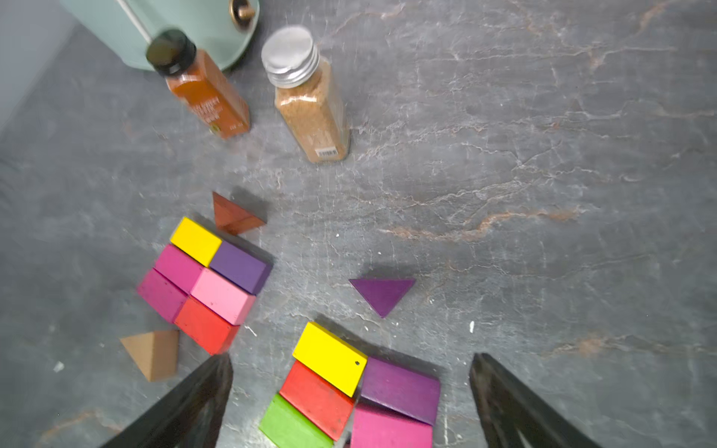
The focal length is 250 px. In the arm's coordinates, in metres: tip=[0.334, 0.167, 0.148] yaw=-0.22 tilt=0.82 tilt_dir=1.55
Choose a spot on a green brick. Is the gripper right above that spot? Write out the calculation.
Green brick: at (287, 428)
Going straight down, the gripper lands at: (385, 338)
Error right in the picture ≈ -0.081 m
Error up in the picture ≈ -0.064 m
Picture right, in the arm's axes = (cos(yaw), sin(yaw)) = (cos(-0.22), sin(-0.22)) = (0.976, -0.218)
Picture up, in the arm's axes = (-sin(yaw), cos(yaw)) = (0.218, 0.976)
Move = error right × picture right + error up × picture up = -0.081 × (0.976, -0.218) + (-0.064) × (0.218, 0.976) = (-0.093, -0.045) m
New position = tip + move = (0.334, 0.167) + (-0.093, -0.045) = (0.241, 0.122) m
Length of the move = √((-0.093)² + (-0.045)²) = 0.103 m
Lined up (within 0.02 m)? 0.103 ≥ 0.02, so no
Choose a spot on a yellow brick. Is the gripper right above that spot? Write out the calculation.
Yellow brick: at (322, 352)
Going straight down, the gripper lands at: (385, 338)
Error right in the picture ≈ -0.053 m
Error up in the picture ≈ -0.010 m
Picture right, in the arm's axes = (cos(yaw), sin(yaw)) = (cos(-0.22), sin(-0.22)) = (0.976, -0.218)
Picture up, in the arm's axes = (-sin(yaw), cos(yaw)) = (0.218, 0.976)
Move = error right × picture right + error up × picture up = -0.053 × (0.976, -0.218) + (-0.010) × (0.218, 0.976) = (-0.054, 0.002) m
New position = tip + move = (0.334, 0.167) + (-0.054, 0.002) = (0.280, 0.169) m
Length of the move = √((-0.054)² + 0.002²) = 0.054 m
Lined up (within 0.02 m)? 0.054 ≥ 0.02, so no
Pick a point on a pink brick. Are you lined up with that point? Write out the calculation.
Pink brick: at (215, 291)
Going straight down, the gripper lands at: (385, 338)
Error right in the picture ≈ -0.168 m
Error up in the picture ≈ 0.039 m
Picture right, in the arm's axes = (cos(yaw), sin(yaw)) = (cos(-0.22), sin(-0.22)) = (0.976, -0.218)
Picture up, in the arm's axes = (-sin(yaw), cos(yaw)) = (0.218, 0.976)
Move = error right × picture right + error up × picture up = -0.168 × (0.976, -0.218) + 0.039 × (0.218, 0.976) = (-0.155, 0.075) m
New position = tip + move = (0.334, 0.167) + (-0.155, 0.075) = (0.179, 0.242) m
Length of the move = √((-0.155)² + 0.075²) = 0.172 m
Lined up (within 0.02 m)? 0.172 ≥ 0.02, so no
